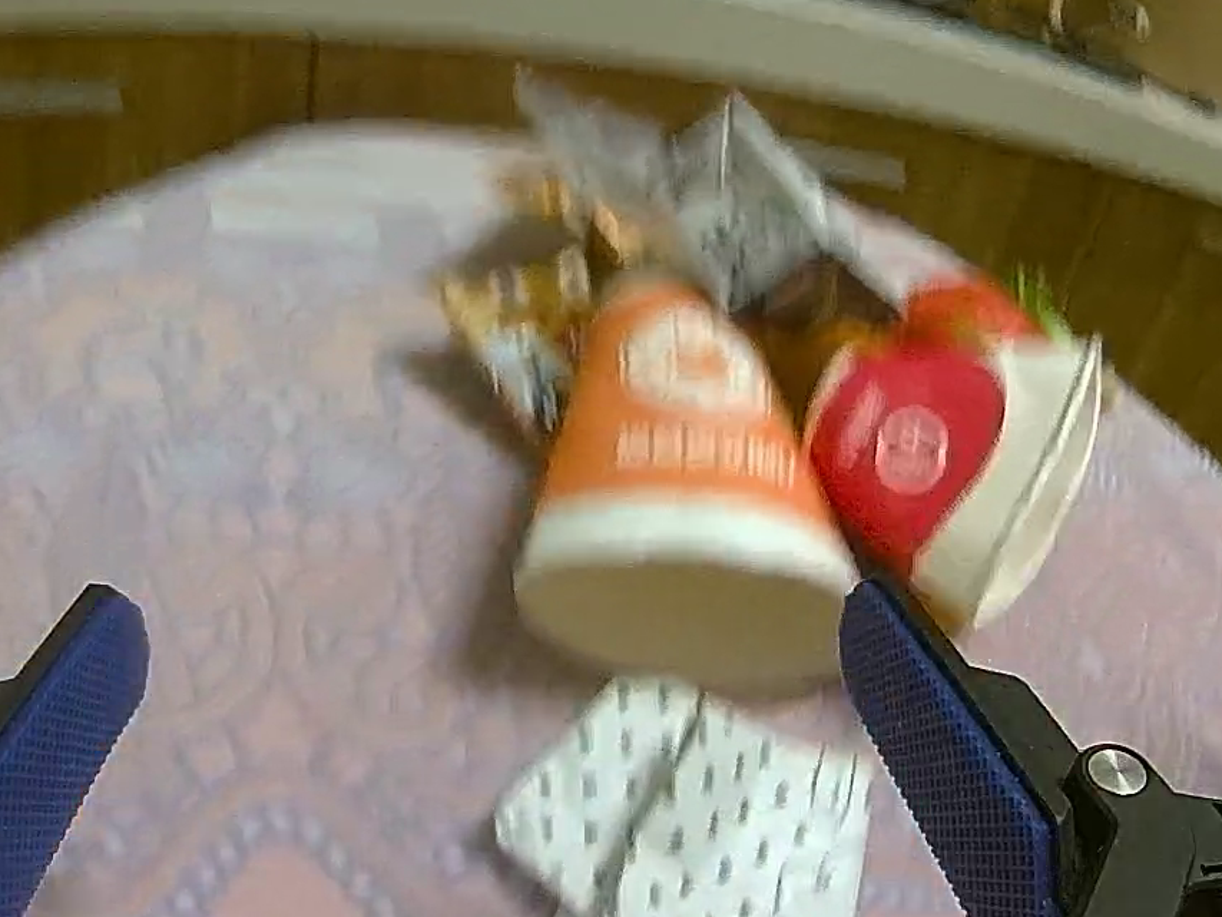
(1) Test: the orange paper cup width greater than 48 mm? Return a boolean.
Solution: True
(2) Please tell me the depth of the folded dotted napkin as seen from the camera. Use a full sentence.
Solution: The depth at the folded dotted napkin is 161 mm.
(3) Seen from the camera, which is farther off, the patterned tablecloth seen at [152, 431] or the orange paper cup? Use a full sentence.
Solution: Measured from the camera, the farther of the patterned tablecloth and the orange paper cup is the patterned tablecloth.
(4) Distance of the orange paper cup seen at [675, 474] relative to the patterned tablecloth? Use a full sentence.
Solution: Taking depth into account, the patterned tablecloth and the orange paper cup are 155 mm apart.
